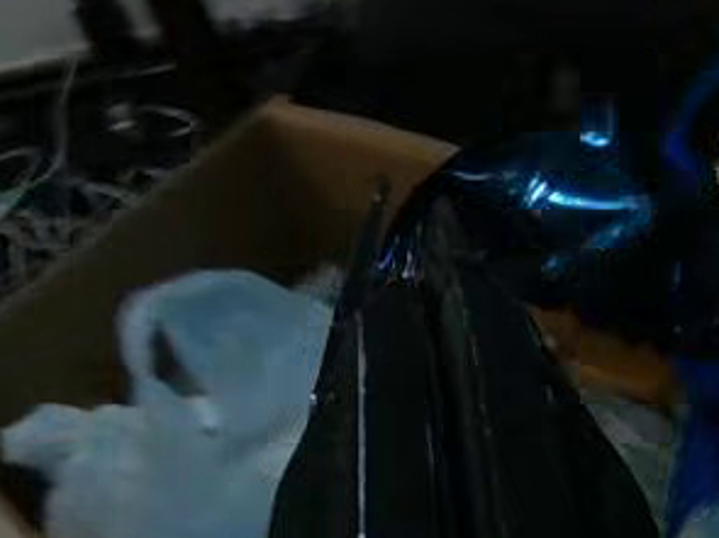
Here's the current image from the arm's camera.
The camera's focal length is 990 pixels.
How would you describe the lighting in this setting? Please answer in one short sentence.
The setting is very dimly lit, with much of the background in deep shadow.

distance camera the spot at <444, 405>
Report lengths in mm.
Roughly 82 mm.

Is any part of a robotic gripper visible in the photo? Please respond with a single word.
Yes

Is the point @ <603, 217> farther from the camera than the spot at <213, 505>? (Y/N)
N

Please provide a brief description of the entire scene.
A dark gripper extends from the bottom of the view over an open brown box that holds a crumpled, pale plastic bag. A glossy, dark item with bright blue reflections is visible at the right. The background is dark, with thin, pale, cable-like strands at the left.

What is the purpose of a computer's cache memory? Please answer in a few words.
Fast access to frequently used data

